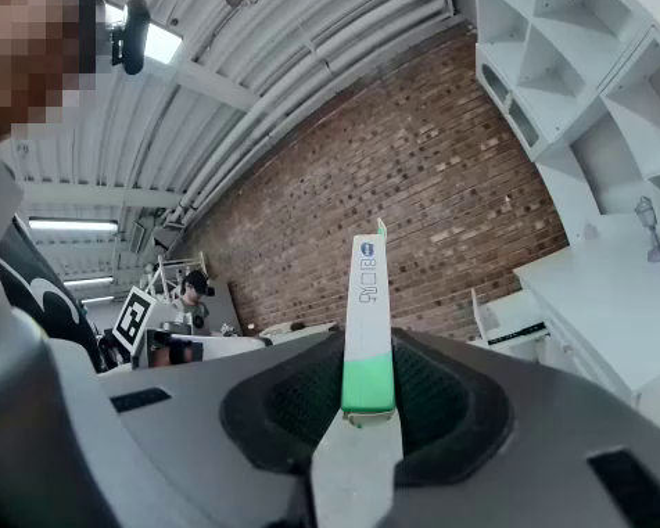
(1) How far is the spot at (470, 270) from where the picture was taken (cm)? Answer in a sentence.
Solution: The camera is 113.6cm from the spot at (470, 270).
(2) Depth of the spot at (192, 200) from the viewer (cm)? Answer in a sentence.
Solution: It's roughly 239.2cm from the lens.
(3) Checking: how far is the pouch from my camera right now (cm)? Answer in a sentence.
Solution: I can't find the pouch in this picture.
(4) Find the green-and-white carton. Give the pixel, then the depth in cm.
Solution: (368, 319), 11.2cm
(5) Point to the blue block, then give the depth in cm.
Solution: I don't see any blue block in this image.
